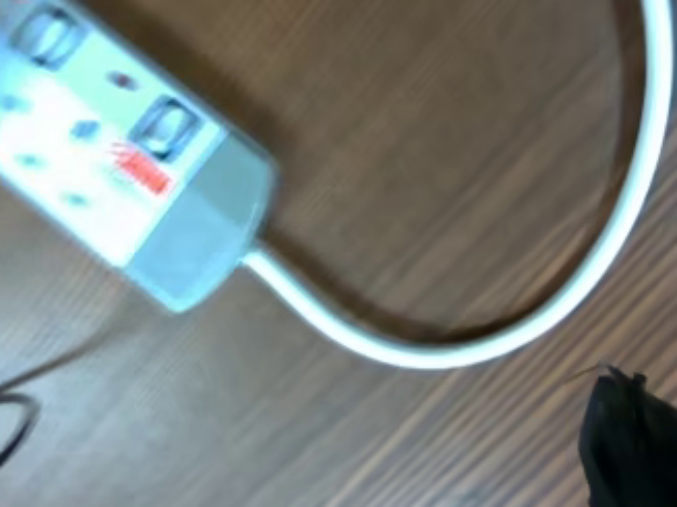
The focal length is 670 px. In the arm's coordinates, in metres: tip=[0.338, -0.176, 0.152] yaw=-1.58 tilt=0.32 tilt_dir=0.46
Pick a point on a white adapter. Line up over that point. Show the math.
White adapter: at (7, 87)
Where the gripper would land: (327, 191)
Error right in the picture ≈ -0.113 m
Error up in the picture ≈ 0.039 m
Picture right, in the arm's axes = (cos(yaw), sin(yaw)) = (cos(-1.58), sin(-1.58)) = (-0.009, -1.000)
Picture up, in the arm's axes = (-sin(yaw), cos(yaw)) = (1.000, -0.009)
Move = error right * picture right + error up * picture up = -0.113 * (-0.009, -1.000) + 0.039 * (1.000, -0.009) = (0.040, 0.113) m
New position = tip + move = (0.338, -0.176) + (0.040, 0.113) = (0.378, -0.063) m
Distance to move = sqrt(0.040^2 + 0.113^2) = 0.120 m
Lined up to begin with (within 0.02 m)? 0.120 >= 0.02, so no
